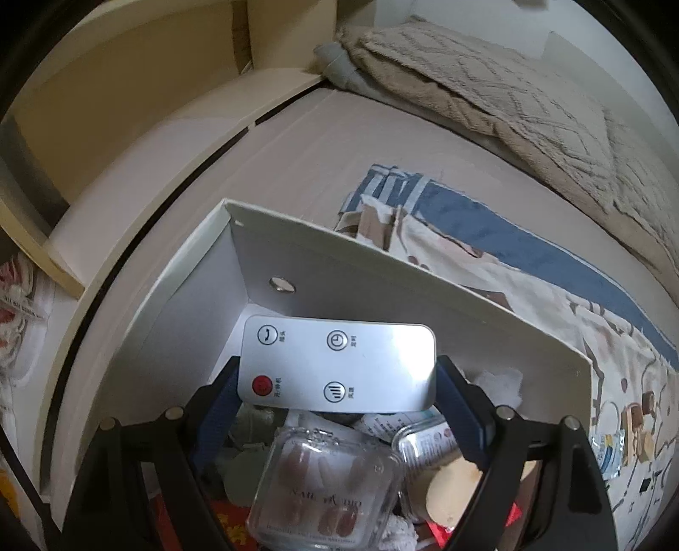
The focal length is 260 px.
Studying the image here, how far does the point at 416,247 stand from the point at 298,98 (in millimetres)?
434

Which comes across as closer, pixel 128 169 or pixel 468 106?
pixel 128 169

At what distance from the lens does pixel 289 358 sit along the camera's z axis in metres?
0.10

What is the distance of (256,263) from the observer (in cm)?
16.1

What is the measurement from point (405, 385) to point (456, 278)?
16.6cm

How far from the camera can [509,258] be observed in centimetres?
26.5

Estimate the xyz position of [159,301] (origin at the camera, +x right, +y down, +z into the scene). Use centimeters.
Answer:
(-7.7, 0.5, 9.5)

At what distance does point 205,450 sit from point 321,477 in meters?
0.07

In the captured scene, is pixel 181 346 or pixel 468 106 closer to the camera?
pixel 181 346

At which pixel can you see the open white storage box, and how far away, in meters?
[408, 293], 0.136 meters

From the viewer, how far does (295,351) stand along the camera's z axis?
0.344 feet

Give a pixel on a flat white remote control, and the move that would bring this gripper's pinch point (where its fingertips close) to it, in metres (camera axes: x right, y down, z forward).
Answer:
(338, 367), offset (0.001, -0.003, -0.027)

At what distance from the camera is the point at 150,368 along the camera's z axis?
3.89 inches

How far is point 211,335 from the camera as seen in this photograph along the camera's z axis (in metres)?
0.16

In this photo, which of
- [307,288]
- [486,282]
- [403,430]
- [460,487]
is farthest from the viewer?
[486,282]

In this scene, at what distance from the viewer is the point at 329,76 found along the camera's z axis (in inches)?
17.32

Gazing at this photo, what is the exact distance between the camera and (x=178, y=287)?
0.349ft

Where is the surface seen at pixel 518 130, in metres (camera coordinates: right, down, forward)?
(0.380, -0.334, 0.367)

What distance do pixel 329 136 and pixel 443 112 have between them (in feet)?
0.85
